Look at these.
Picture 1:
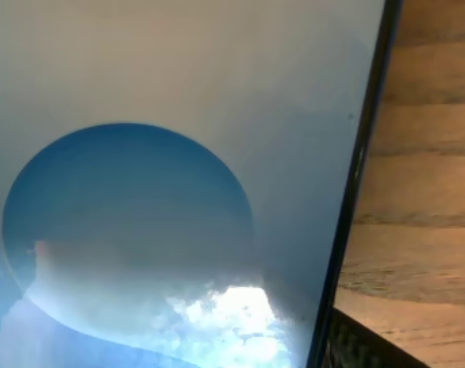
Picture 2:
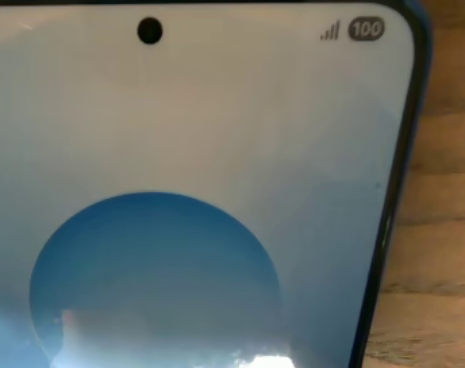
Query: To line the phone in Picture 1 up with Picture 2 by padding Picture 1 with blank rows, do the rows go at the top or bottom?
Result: Top.
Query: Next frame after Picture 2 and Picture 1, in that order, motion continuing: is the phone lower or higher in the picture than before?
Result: Higher.
